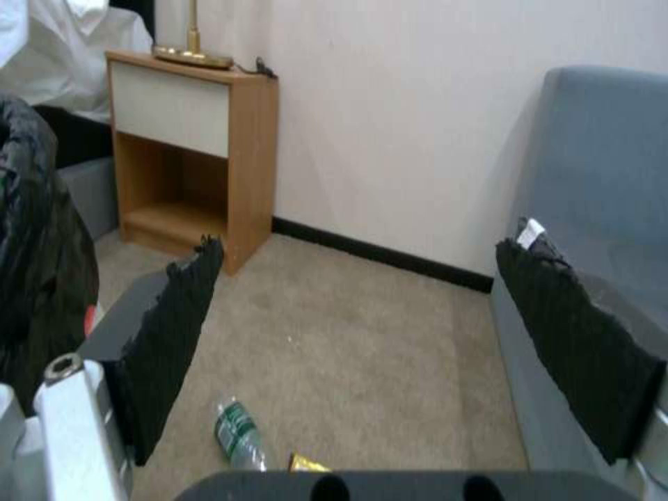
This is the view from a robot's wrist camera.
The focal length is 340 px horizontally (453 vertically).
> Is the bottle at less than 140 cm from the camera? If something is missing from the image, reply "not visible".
Yes
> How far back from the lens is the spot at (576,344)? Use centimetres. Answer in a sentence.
The spot at (576,344) lies at roughly 9 cm from the camera.
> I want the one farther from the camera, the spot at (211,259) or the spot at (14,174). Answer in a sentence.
Of the spot at (211,259) and the spot at (14,174), the more distant from the viewpoint is the spot at (14,174).
